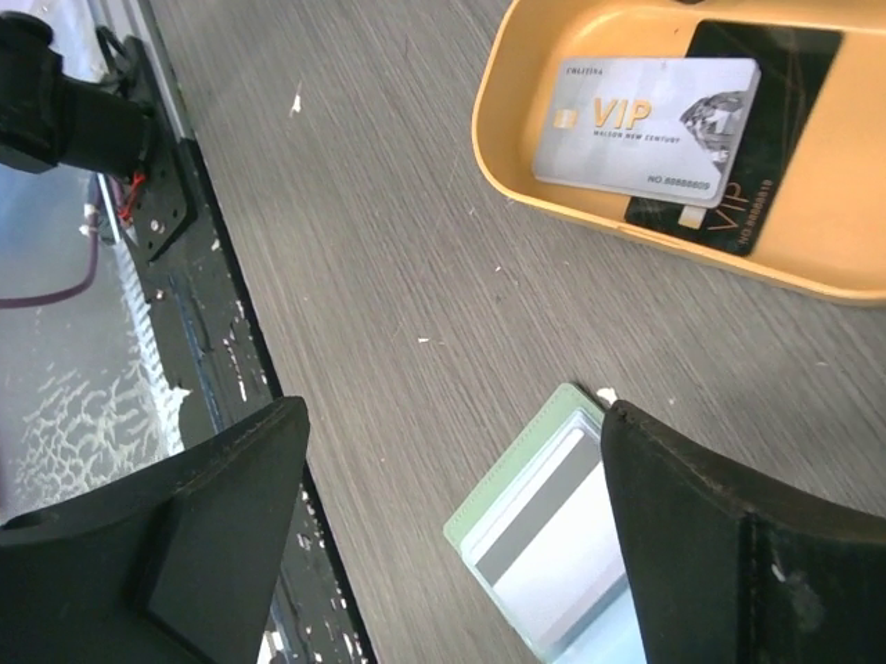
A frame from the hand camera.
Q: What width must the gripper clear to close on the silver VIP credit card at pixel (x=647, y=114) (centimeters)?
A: 5.7 centimeters
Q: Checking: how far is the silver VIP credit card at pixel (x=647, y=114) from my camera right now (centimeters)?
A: 24.3 centimeters
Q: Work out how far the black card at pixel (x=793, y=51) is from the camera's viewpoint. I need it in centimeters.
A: 22.0 centimeters
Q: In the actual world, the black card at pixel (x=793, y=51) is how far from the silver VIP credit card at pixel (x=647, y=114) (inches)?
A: 2.2 inches
